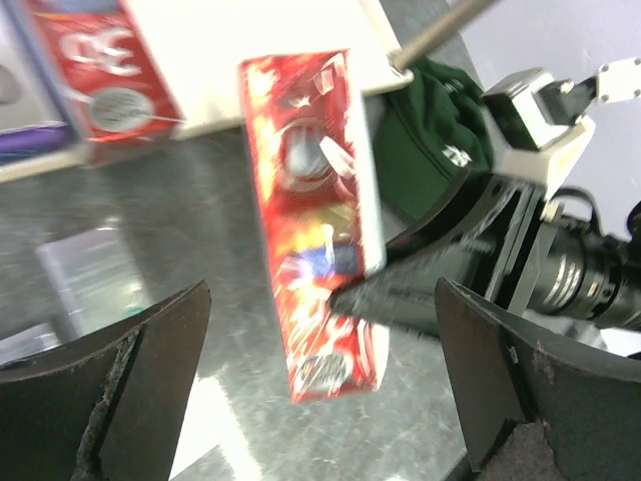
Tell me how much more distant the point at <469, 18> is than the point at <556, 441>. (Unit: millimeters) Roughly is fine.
292
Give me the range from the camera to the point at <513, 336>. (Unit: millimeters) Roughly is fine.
90
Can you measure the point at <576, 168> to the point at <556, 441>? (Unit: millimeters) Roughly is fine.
687
